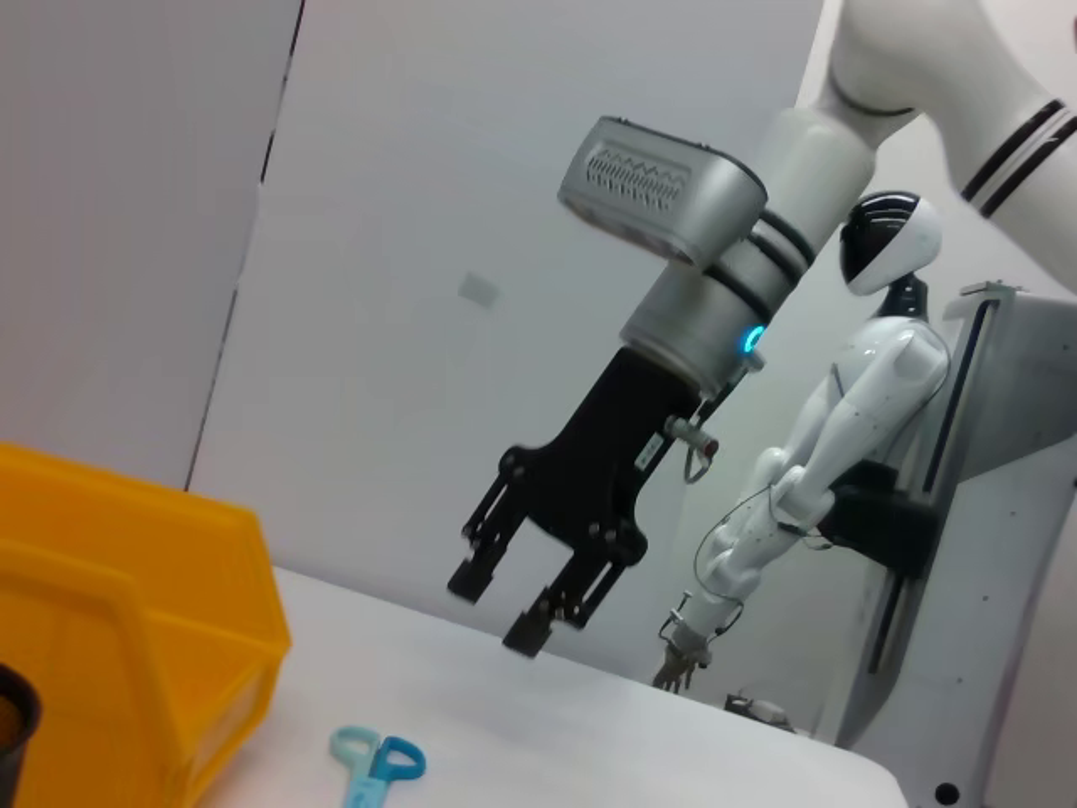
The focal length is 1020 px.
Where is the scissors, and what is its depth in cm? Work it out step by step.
Position in the image: (357, 748)
Edges: (349, 767), (424, 767)
Span in the image = 424 − 349 = 75 px
Real span ≈ 4.0 cm
Depth = focal length × real span / span in the image = 1020 × 4.0 / 75 = 54.4 cm
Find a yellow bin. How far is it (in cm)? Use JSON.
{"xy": [143, 623], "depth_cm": 39.1}
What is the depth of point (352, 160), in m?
0.84
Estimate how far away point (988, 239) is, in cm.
262.4
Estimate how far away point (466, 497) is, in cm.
84.0
